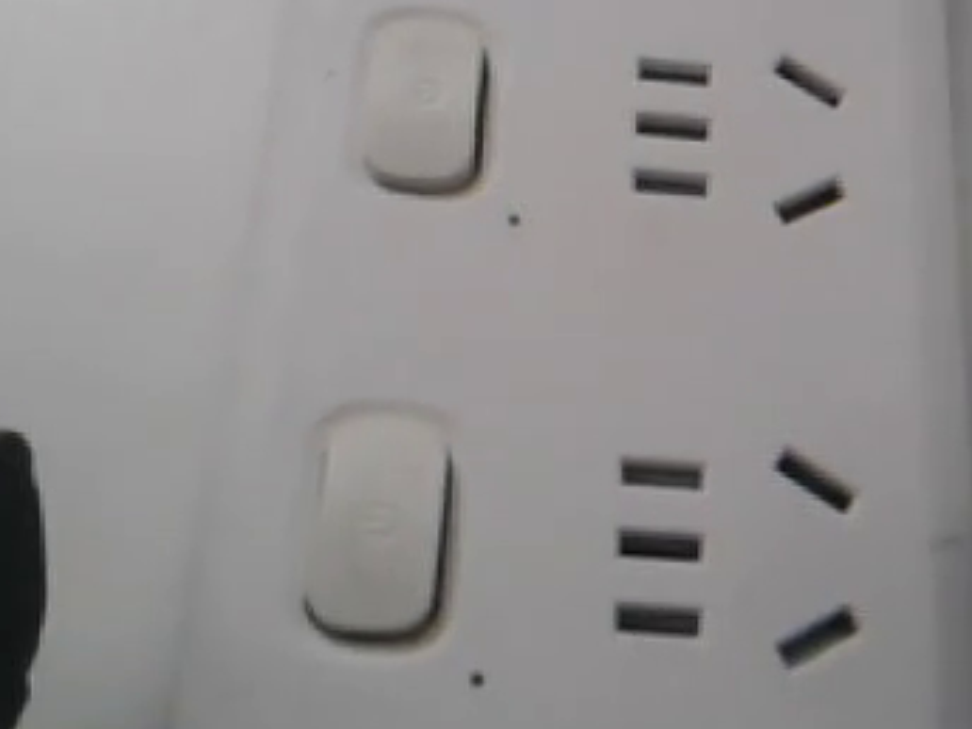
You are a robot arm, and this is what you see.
<question>Tell me if the tool tip is pointed at the strip at (628, 300) with no more than 2 inches of miss.</question>
<answer>yes</answer>
<question>How far in front of the tool tip does the strip at (628, 300) sit along the approach axis, ignoring sideways offset, in inches?</question>
<answer>0.7</answer>
